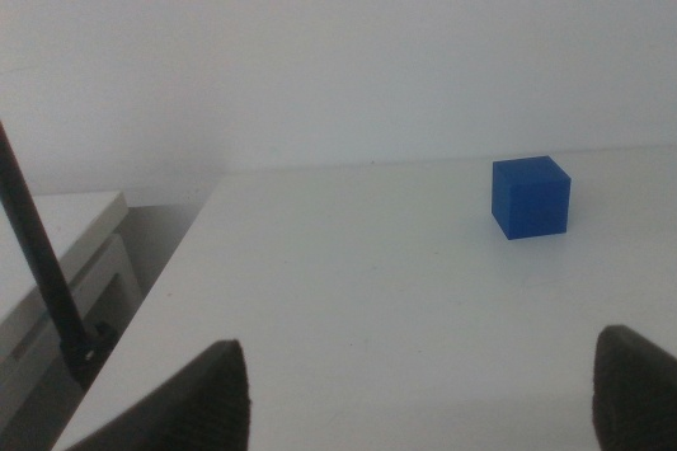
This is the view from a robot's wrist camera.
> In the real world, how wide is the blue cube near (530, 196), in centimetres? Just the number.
6.4
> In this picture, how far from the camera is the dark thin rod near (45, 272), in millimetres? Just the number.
450
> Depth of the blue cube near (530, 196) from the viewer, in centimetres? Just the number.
46.5
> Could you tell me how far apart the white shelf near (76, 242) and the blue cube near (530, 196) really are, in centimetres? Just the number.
41.3
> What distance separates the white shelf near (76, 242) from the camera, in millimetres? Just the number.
535
